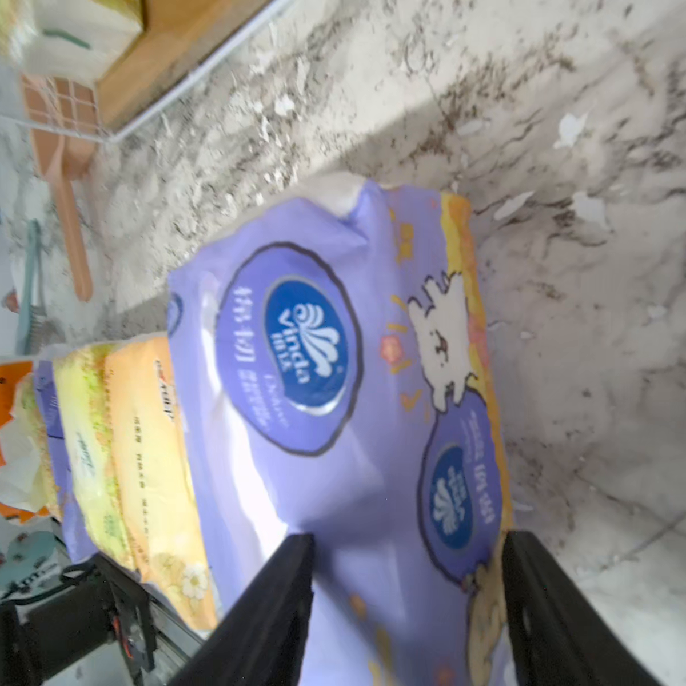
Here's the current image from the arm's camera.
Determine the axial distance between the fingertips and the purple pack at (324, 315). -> Approximately 1.1cm.
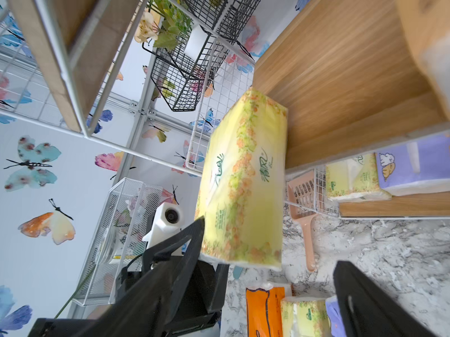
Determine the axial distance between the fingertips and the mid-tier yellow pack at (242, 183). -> Approximately 5.6cm.
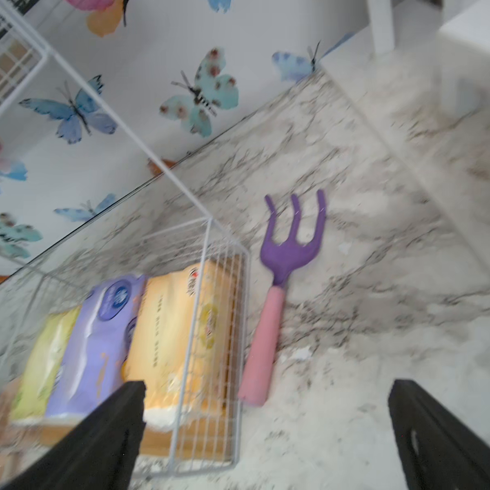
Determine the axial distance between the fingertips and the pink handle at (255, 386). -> Approximately 9.8cm.
